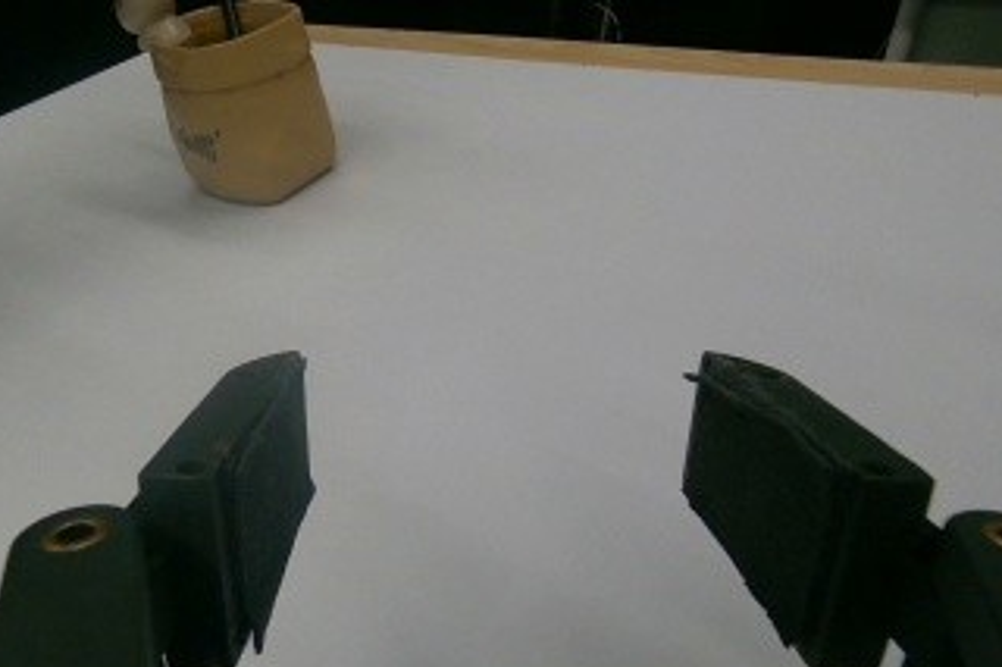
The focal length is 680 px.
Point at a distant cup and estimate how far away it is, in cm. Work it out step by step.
Pixel: (245, 104)
Endpoints: (167, 116), (318, 73)
Apparent size = √((318 − 167)² + (116 − 73)²) = 157 px
Physical size ≈ 7.5 cm
Distance = focal length × physical size / apparent size = 680 × 7.5 / 157 = 32.5 cm
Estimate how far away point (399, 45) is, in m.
0.571
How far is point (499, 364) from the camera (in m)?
0.226
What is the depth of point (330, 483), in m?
0.199
